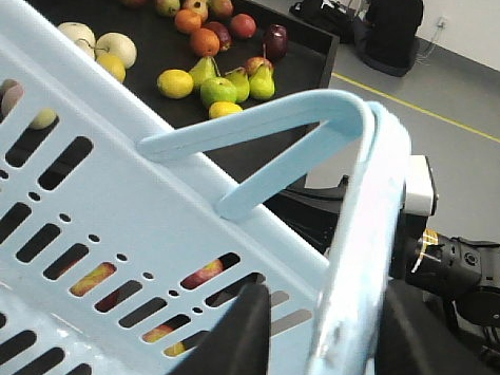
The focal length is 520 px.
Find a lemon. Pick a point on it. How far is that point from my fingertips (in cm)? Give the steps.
Where the fingertips would meet: at (328, 316), depth ≈ 12.0 cm
Lemon: at (174, 82), depth ≈ 114.8 cm
Forward = object depth - fingertip depth = 114.8 - 12.0 = 102.8 cm
Right of the fingertips ≈ -33.4 cm
Down from the fingertips ≈ -25.4 cm
Total distance = √(forward² + right² + down²) = √(102.8² + (-33.4)² + (-25.4)²) = 111.0 cm
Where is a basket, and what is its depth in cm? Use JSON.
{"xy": [116, 188], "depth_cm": 24.5}
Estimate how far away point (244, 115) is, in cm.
19.1
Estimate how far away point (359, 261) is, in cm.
11.3
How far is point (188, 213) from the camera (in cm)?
25.0
